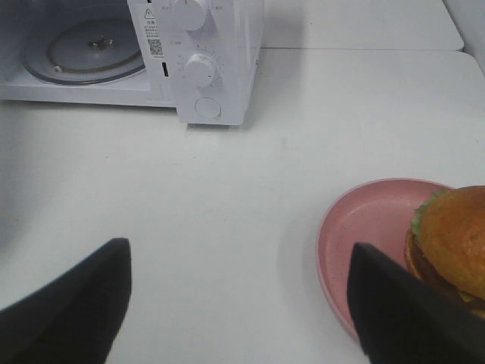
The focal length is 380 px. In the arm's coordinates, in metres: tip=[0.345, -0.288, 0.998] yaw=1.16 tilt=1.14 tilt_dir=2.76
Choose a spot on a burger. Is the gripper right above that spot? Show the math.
Burger: at (454, 239)
Spot straight below the gripper: below the image
Offset right in the image: about 0.160 m
Offset up in the image: about 0.104 m
Image right, in the arm's axes = (cos(yaw), sin(yaw)) = (cos(1.16), sin(1.16)) = (0.399, 0.917)
Image up, in the arm's axes = (-sin(yaw), cos(yaw)) = (-0.917, 0.399)
Move = offset right * image right + offset up * image up = 0.160 * (0.399, 0.917) + 0.104 * (-0.917, 0.399) = (-0.032, 0.188) m
Target = tip + move = (0.345, -0.288) + (-0.032, 0.188) = (0.313, -0.100) m
Distance to move = sqrt((-0.032)^2 + 0.188^2) = 0.191 m
Lined up (within 0.02 m)? 0.191 >= 0.02, so no
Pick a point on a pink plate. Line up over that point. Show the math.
Pink plate: at (363, 231)
Spot straight below the gripper: below the image
Offset right in the image: about 0.121 m
Offset up in the image: about 0.173 m
Image right, in the arm's axes = (cos(yaw), sin(yaw)) = (cos(1.16), sin(1.16)) = (0.399, 0.917)
Image up, in the arm's axes = (-sin(yaw), cos(yaw)) = (-0.917, 0.399)
Move = offset right * image right + offset up * image up = 0.121 * (0.399, 0.917) + 0.173 * (-0.917, 0.399) = (-0.110, 0.180) m
Target = tip + move = (0.345, -0.288) + (-0.110, 0.180) = (0.235, -0.108) m
Distance to move = sqrt((-0.110)^2 + 0.180^2) = 0.211 m
Already lined up (within 0.02 m)? 0.211 >= 0.02, so no
